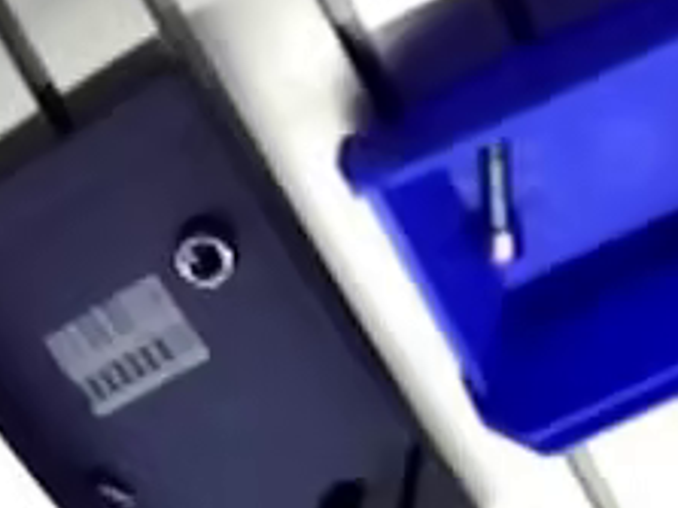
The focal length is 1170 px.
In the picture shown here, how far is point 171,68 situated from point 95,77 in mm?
32

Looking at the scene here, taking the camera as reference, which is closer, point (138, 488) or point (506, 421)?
point (506, 421)

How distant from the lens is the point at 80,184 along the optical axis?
0.36m

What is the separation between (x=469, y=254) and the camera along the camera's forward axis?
390 millimetres

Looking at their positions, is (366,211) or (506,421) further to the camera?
(366,211)

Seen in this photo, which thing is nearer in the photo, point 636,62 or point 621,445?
point 636,62

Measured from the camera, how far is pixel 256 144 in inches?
15.36

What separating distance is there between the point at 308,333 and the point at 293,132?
0.232ft

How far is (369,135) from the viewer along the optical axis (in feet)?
1.21

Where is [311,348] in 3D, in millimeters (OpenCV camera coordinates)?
(-10, 33, 410)

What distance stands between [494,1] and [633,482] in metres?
0.19

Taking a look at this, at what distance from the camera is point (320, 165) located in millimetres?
393

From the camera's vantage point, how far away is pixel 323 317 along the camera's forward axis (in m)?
0.41

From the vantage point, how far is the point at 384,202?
36.0 centimetres

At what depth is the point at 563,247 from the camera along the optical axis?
39.9 cm

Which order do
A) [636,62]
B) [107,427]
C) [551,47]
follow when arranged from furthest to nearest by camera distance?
1. [107,427]
2. [551,47]
3. [636,62]

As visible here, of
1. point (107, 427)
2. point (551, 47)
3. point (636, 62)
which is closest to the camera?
point (636, 62)

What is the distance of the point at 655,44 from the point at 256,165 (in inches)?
5.51

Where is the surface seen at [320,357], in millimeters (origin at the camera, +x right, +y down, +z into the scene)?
(-6, 36, 411)

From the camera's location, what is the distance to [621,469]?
1.412ft

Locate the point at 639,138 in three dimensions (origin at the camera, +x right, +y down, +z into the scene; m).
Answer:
(0.101, -0.040, 0.384)

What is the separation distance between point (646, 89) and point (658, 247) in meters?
0.06

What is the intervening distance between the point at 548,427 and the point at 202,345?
12.9 centimetres
